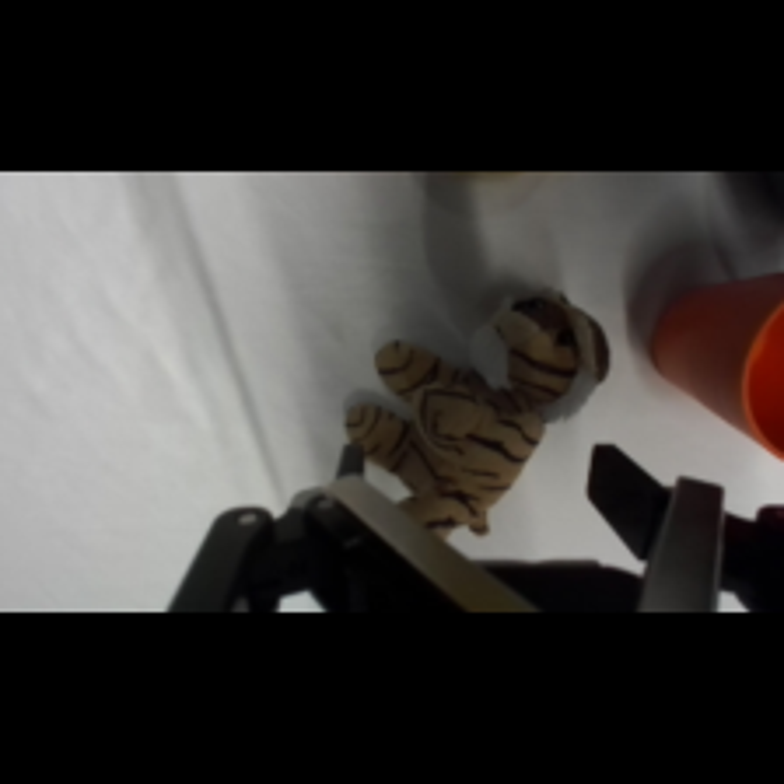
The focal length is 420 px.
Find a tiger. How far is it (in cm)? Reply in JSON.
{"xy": [474, 411], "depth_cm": 17.6}
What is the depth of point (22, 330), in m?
0.241
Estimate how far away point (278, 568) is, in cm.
10.1
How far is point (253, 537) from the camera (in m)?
0.096
